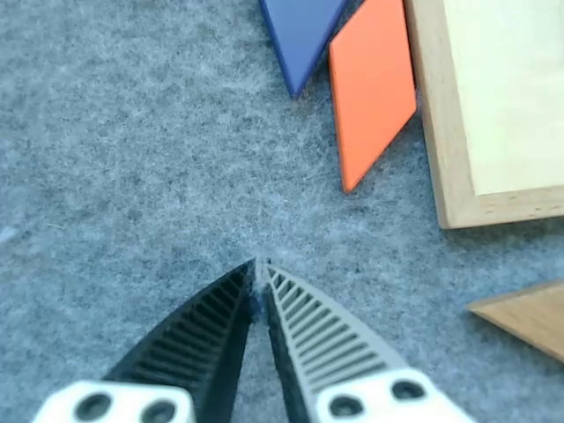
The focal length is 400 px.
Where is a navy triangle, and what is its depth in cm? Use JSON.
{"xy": [302, 25], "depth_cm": 12.5}
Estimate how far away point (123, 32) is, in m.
0.138
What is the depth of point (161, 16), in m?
0.138
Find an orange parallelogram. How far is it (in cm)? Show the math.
Position in the image: (373, 87)
Edge pixels: (333, 98), (414, 90)
Size in pixels = sqrt((414 - 333)^2 + (98 - 90)^2) = 81 px
Physical size: about 2.5 cm
Depth = focal length * physical size / size in pixels = 400 * 2.5 / 81 = 12.3 cm
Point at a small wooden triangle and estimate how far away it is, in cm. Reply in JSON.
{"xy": [530, 313], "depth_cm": 11.6}
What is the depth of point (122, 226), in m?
0.134
